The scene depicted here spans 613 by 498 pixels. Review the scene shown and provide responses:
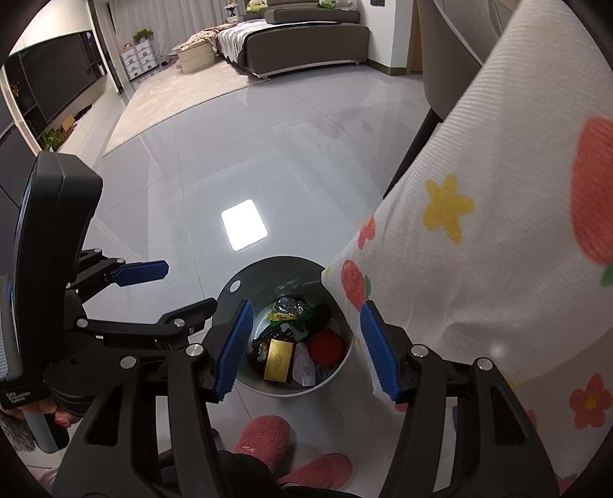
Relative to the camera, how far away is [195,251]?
72.3 centimetres

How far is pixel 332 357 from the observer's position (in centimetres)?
46.7

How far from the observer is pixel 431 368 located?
6.3cm

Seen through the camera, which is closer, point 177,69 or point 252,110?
point 252,110

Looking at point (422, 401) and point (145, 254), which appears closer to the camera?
point (422, 401)

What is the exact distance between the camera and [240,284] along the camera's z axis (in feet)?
1.288

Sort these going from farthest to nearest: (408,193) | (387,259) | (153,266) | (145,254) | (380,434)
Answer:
(145,254) > (380,434) > (153,266) > (387,259) > (408,193)

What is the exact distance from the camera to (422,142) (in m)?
0.539

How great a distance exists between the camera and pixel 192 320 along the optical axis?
13.4 cm

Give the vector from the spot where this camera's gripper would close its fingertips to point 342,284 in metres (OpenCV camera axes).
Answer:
(0.030, -0.004, 0.068)

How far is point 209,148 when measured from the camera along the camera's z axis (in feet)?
3.371

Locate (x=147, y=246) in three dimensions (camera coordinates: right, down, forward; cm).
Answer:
(-60.0, 0.3, 75.0)

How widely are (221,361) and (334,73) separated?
2.008 m

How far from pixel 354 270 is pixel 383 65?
212.5cm

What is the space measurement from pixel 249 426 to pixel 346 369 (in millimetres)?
282

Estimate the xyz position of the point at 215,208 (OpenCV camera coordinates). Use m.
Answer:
(-0.332, -0.138, 0.814)

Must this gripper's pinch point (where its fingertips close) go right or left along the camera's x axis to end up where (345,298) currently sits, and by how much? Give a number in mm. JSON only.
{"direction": "right", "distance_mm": 33}

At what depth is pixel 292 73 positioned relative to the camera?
5.023 ft

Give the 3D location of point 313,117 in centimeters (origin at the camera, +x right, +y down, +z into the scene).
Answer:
(3.9, -66.9, 110.7)

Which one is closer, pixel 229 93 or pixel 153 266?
pixel 153 266

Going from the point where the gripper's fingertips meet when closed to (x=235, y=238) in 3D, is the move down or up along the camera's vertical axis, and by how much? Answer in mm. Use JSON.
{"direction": "up", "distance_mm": 60}

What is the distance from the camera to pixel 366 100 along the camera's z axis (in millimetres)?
1212

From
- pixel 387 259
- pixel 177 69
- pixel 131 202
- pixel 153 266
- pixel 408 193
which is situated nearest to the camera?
pixel 408 193

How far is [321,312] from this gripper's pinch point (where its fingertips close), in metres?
0.441

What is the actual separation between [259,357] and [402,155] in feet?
3.083

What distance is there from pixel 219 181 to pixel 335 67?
61.92 inches
